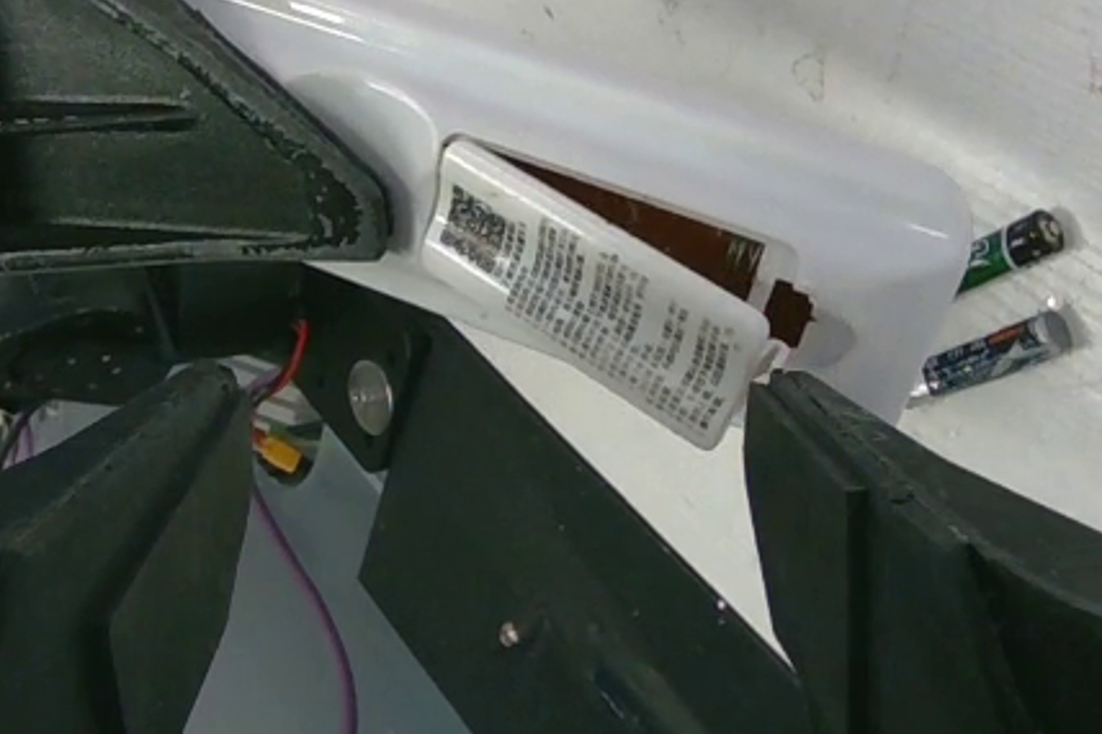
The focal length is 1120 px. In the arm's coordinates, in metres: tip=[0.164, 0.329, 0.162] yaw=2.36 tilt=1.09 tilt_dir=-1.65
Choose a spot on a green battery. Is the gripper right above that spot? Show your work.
Green battery: pixel (1028, 240)
Going straight down, the gripper lands at: (652, 351)
Gap right in the image ~ 0.001 m
Gap up in the image ~ 0.008 m
Image right, in the arm's axes = (cos(yaw), sin(yaw)) = (cos(2.36), sin(2.36)) = (-0.710, 0.704)
Image up, in the arm's axes = (-sin(yaw), cos(yaw)) = (-0.704, -0.710)
Move = gap right * image right + gap up * image up = 0.001 * (-0.710, 0.704) + 0.008 * (-0.704, -0.710) = (-0.006, -0.005) m
Target = tip + move = (0.164, 0.329) + (-0.006, -0.005) = (0.158, 0.324) m
Length of the move = sqrt((-0.006)**2 + (-0.005)**2) = 0.008 m
Lined up (within 0.02 m)? 0.008 < 0.02, so yes
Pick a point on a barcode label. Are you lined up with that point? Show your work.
Barcode label: pixel (634, 318)
Going straight down, the gripper lands at: (652, 351)
Gap right in the image ~ -0.001 m
Gap up in the image ~ 0.006 m
Image right, in the arm's axes = (cos(yaw), sin(yaw)) = (cos(2.36), sin(2.36)) = (-0.710, 0.704)
Image up, in the arm's axes = (-sin(yaw), cos(yaw)) = (-0.704, -0.710)
Move = gap right * image right + gap up * image up = -0.001 * (-0.710, 0.704) + 0.006 * (-0.704, -0.710) = (-0.004, -0.005) m
Target = tip + move = (0.164, 0.329) + (-0.004, -0.005) = (0.160, 0.324) m
Length of the move = sqrt((-0.004)**2 + (-0.005)**2) = 0.006 m
Lined up (within 0.02 m)? 0.006 < 0.02, so yes
